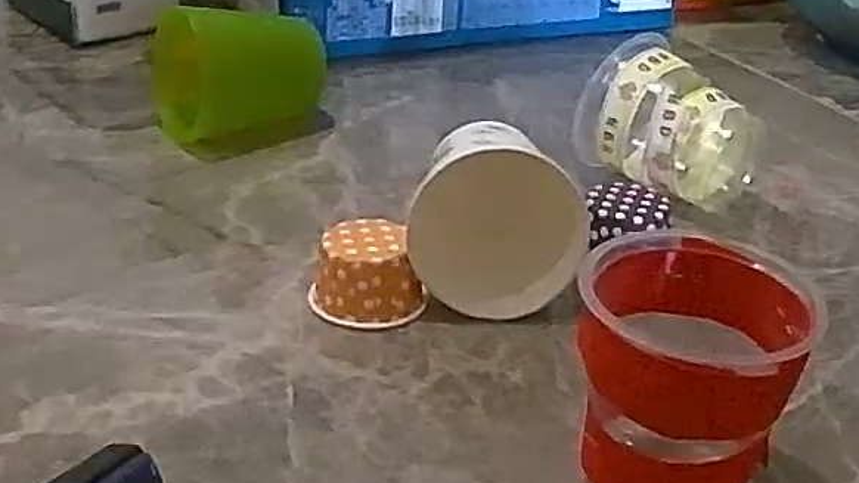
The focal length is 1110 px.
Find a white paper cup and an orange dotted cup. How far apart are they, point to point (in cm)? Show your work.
White paper cup: pixel (496, 217), depth ≈ 43.3 cm
Orange dotted cup: pixel (365, 285), depth ≈ 43.1 cm
Difference in the image plane ≈ 5.8 cm
Depth difference = 43.3 - 43.1 = 0.2 cm
Straight-line distance = √(difference in the image plane² + depth difference²) = √(5.8² + 0.2²) = 5.8 cm
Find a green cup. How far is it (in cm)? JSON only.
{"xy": [241, 79], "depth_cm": 57.8}
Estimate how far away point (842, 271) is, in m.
0.501
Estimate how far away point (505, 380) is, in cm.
40.9
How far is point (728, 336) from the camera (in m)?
0.346
